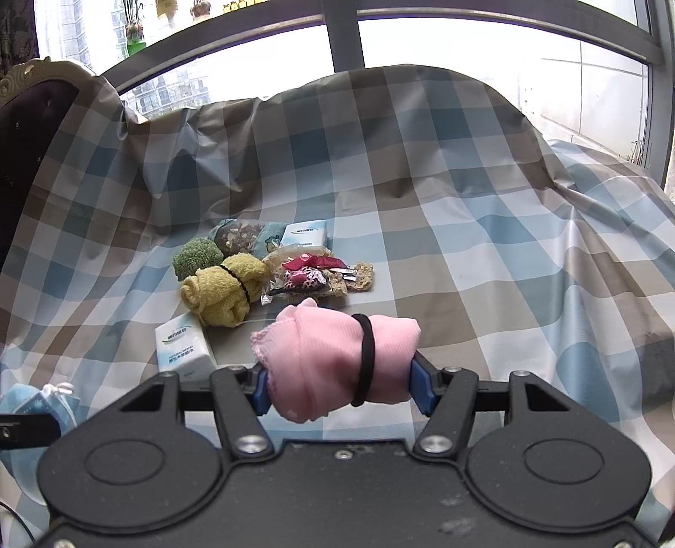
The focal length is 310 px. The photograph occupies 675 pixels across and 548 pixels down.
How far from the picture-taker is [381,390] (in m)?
0.116

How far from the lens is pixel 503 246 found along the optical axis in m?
0.337

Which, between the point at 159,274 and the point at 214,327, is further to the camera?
the point at 159,274

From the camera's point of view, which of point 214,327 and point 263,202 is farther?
point 263,202

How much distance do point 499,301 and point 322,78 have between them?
0.484 meters

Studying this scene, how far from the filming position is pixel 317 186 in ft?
1.674

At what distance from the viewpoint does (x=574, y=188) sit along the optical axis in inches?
15.54

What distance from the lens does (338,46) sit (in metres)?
0.545

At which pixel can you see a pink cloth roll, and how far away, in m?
(329, 358), 0.110 m

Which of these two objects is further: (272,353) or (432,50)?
(432,50)

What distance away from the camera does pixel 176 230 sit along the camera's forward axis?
523 mm

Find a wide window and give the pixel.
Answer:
(484,55)

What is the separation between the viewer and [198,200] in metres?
0.517

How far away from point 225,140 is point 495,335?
0.548 m

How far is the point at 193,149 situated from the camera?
49.4 centimetres

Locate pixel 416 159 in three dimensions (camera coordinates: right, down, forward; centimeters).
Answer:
(11.2, -18.9, 47.9)

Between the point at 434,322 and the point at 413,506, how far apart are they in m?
0.239

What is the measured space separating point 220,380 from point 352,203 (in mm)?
420

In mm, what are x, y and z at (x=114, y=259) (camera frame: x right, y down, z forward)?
(-432, -33, 471)
